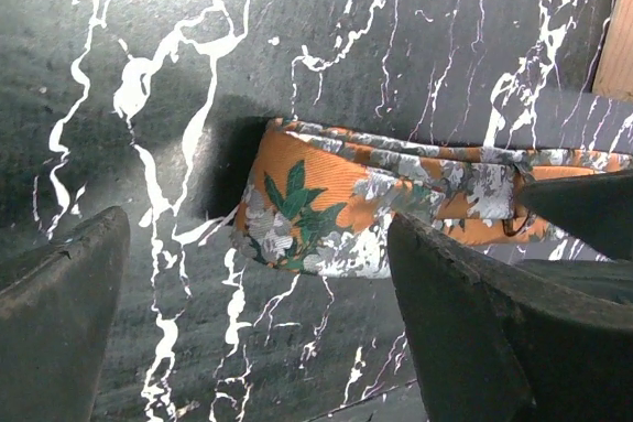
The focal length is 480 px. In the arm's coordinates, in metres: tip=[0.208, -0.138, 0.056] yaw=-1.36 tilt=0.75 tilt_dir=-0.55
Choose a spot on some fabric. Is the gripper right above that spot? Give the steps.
Fabric: pixel (336, 176)
Going straight down, the gripper lands at: (195, 174)
Gap right in the image ≈ 0.034 m
Gap up in the image ≈ 0.006 m
Image right, in the arm's axes = (cos(yaw), sin(yaw)) = (cos(-1.36), sin(-1.36)) = (0.209, -0.978)
Image up, in the arm's axes = (-sin(yaw), cos(yaw)) = (0.978, 0.209)
Move = gap right * image right + gap up * image up = 0.034 * (0.209, -0.978) + 0.006 * (0.978, 0.209) = (0.013, -0.032) m
Target = tip + move = (0.208, -0.138) + (0.013, -0.032) = (0.221, -0.170) m
Length of the move = sqrt(0.013^2 + (-0.032)^2) = 0.035 m
Lined up (within 0.02 m)? 0.035 >= 0.02, so no
